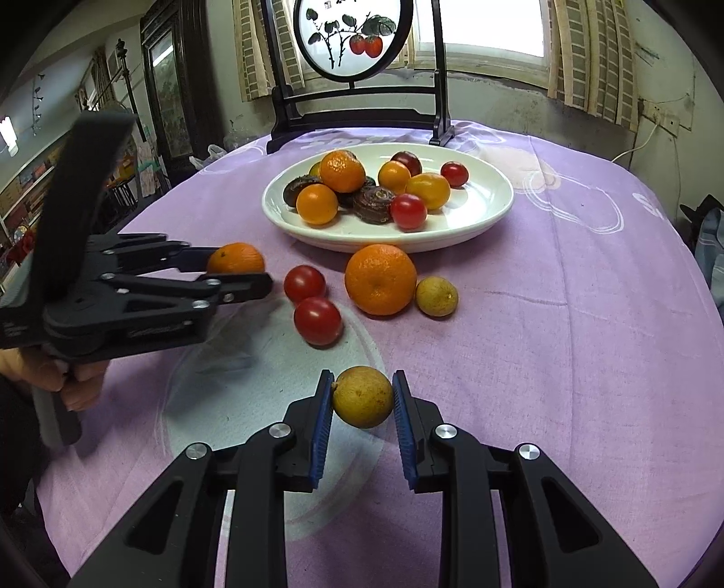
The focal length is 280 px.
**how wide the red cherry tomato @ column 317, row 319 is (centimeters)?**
It's about 2.7 cm across.

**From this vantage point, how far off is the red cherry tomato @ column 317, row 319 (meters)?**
0.161 m or so.

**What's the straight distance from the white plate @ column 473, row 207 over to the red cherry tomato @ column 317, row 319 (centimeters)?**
Best guess: 19.5 cm.

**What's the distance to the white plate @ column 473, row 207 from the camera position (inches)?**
Its depth is about 9.8 in.

